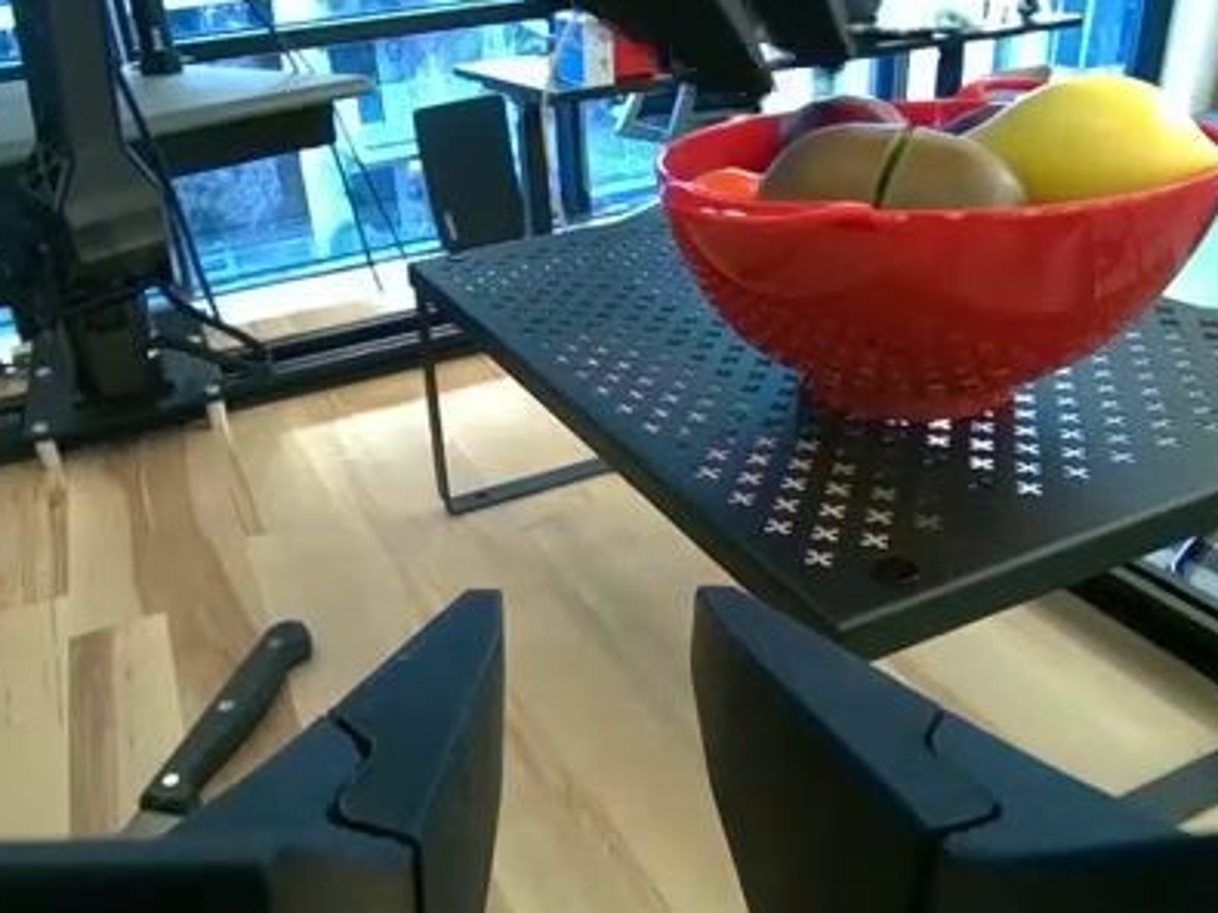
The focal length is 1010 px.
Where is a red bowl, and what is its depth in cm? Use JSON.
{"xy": [920, 309], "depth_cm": 23.6}
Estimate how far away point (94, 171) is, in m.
0.572
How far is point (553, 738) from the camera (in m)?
0.379
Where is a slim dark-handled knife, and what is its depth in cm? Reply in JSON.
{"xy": [285, 649], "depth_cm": 42.5}
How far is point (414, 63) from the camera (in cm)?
351.3
